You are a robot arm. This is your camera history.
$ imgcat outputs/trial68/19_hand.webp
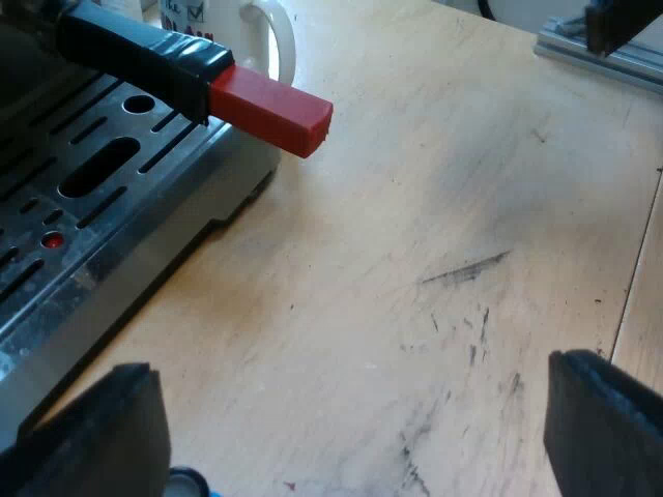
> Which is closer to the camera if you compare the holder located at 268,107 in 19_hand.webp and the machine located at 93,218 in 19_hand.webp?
the holder
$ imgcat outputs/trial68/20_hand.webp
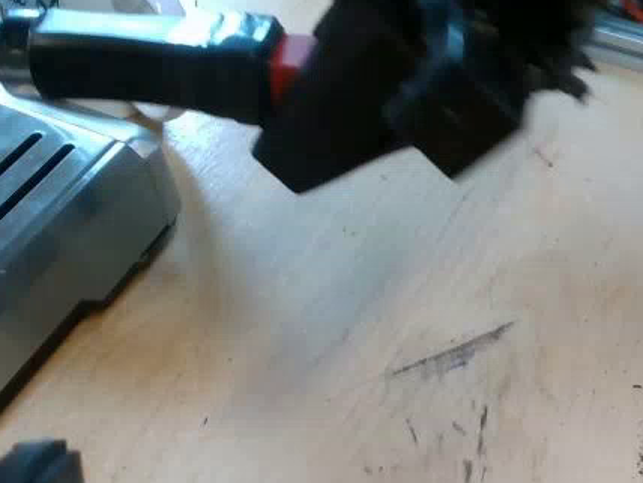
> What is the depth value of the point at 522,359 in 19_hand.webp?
0.358 m
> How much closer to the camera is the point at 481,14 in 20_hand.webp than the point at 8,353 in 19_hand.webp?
0.070 m
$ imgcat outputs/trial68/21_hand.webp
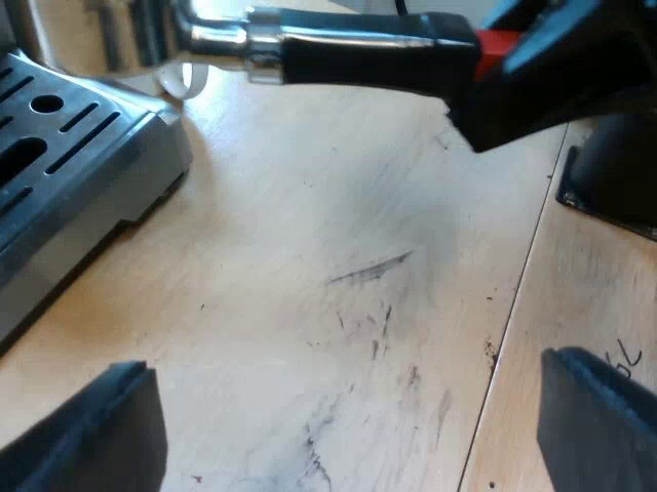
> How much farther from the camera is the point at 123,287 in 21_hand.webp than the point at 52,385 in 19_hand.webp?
0.081 m
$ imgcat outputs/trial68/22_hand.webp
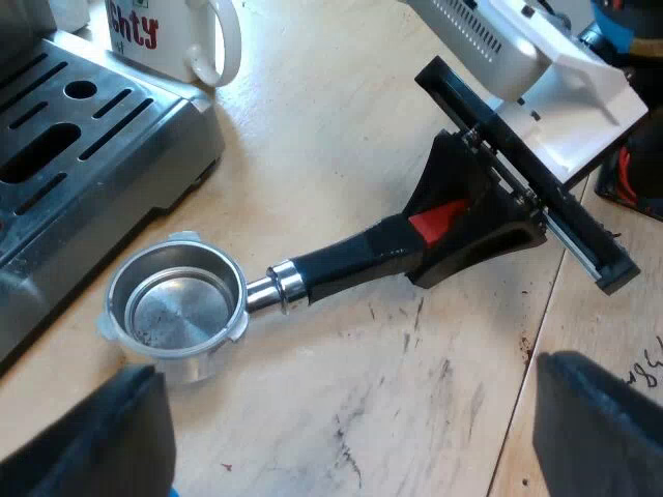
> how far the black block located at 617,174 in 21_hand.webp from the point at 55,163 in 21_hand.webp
0.381 m
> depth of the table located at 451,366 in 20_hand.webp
0.397 m
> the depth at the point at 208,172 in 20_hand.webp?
0.482 m
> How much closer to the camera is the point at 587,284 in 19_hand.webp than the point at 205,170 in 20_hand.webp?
0.084 m
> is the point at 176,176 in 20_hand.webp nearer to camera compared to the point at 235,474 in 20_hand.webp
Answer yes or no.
no
